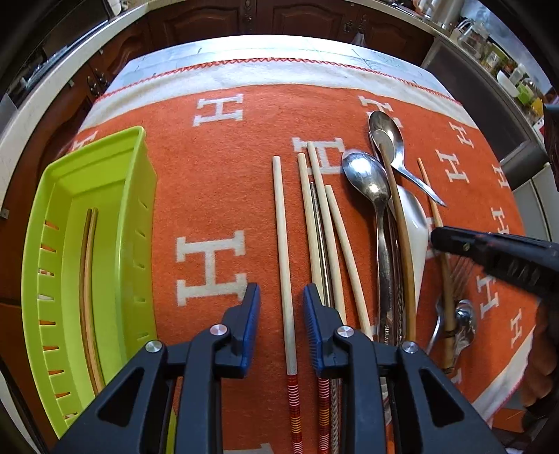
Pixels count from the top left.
<question>Estimate, in the real 3D scene, the distance from the lime-green tray at pixel (104, 167) to the pale chopstick at pixel (283, 244). Report lengths in mm. Number only.</question>
<answer>152</answer>
<question>Give me the range from the camera to the white ceramic spoon at pixel (415, 223). Report lengths in mm. Number only.</question>
<answer>131</answer>
<question>does the lime-green tray at pixel (104, 167) sit further than 280 mm away from the lens
Write 1 for yes and 0 for no.</question>
<answer>0</answer>
<question>Determine the additional camera distance of the point at (212, 64) over the pale chopstick at pixel (283, 244). Report lengths in mm. Number only.</question>
<answer>66</answer>
<question>Can you tell me which is farther away, the point at (267, 143) or the point at (326, 382)?</question>
<answer>point at (267, 143)</answer>
<question>What's the straight distance from the white ceramic spoon at pixel (415, 223) over to the point at (275, 382), in mm? Number only.</question>
<answer>142</answer>
<question>How far is the point at (156, 382) to the point at (267, 143), in mm? Number only.</question>
<answer>169</answer>
